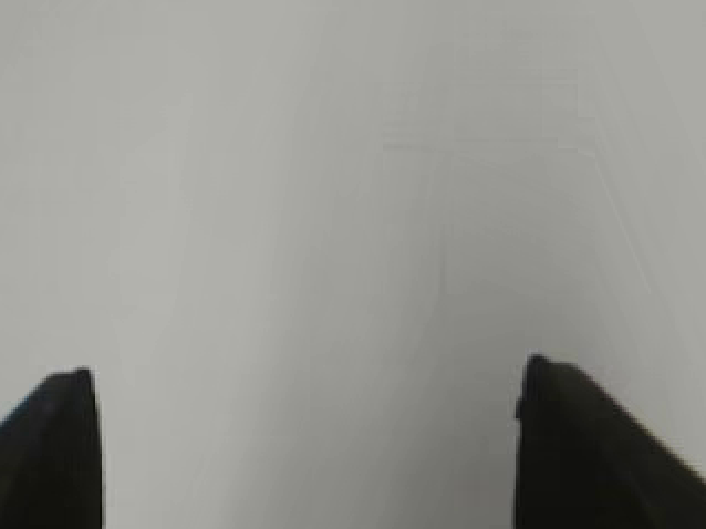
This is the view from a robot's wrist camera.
Find the distance between the spot at (395,417) and the camera. (in millimeters) Answer: 332 millimeters
Depth estimate for the spot at (209,291), please. (in millimeters) Answer: 344 millimeters
How far away does the spot at (180,306) sit from the point where this was shot in millimeters? Answer: 342 millimeters
distance camera the spot at (344,297)
(in millimeters) Answer: 345 millimeters
Tell me the distance from the viewpoint to the spot at (217,162). (in millimeters) Answer: 361 millimeters
Let me know the depth of the spot at (231,127). (in millimeters) Answer: 366 millimeters
Find the depth of the spot at (27,317). (in millimeters) Answer: 339 millimeters
